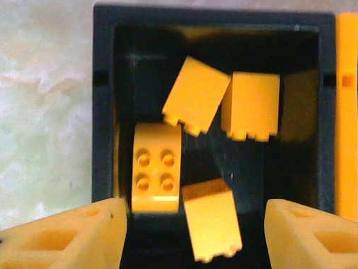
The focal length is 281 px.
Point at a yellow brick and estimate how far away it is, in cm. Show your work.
Position in the image: (210, 222)
Opposite edges: (205, 182), (219, 255)
Size in the image = √((219 - 205)² + (255 - 182)²) = 74 px
Real size ≈ 4.7 cm
Distance from the camera = focal length · real size / size in the image = 281 · 4.7 / 74 = 17.8 cm
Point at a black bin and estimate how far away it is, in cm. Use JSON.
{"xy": [103, 101], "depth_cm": 12.9}
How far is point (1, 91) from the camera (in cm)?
19.7
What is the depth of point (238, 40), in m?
0.157
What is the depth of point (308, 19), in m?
0.139
